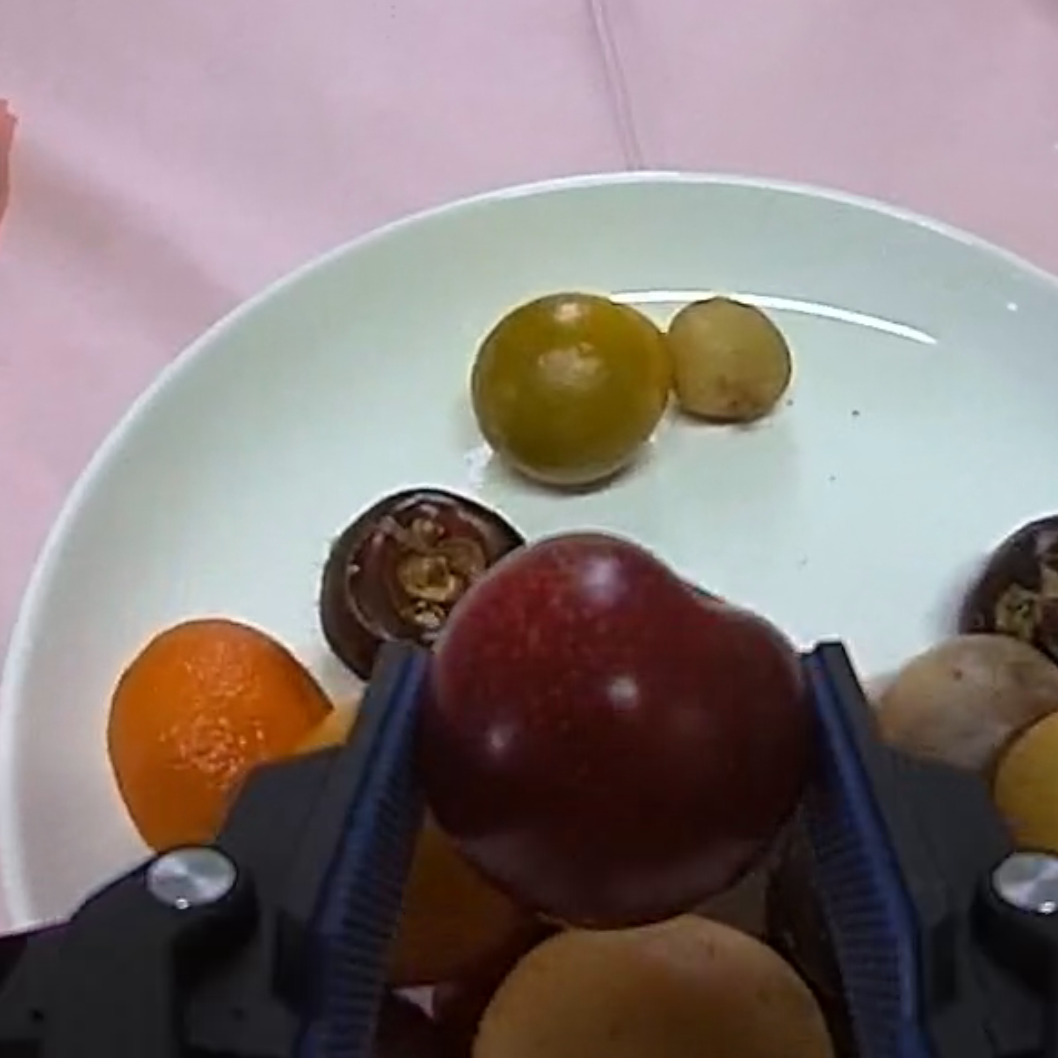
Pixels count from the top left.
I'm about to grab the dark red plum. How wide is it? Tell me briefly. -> The true width of the dark red plum is 39 mm.
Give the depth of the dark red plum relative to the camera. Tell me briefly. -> The dark red plum lies at roughly 96 mm from the camera.
